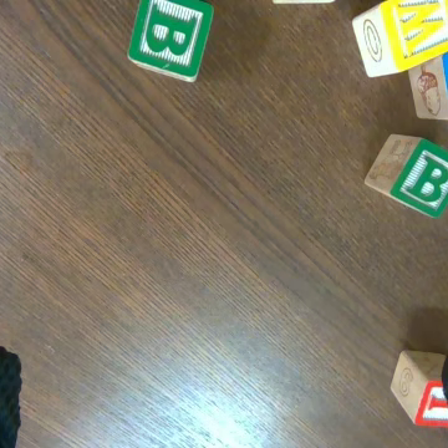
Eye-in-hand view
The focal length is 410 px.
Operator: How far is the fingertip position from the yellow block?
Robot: ~16.9 cm
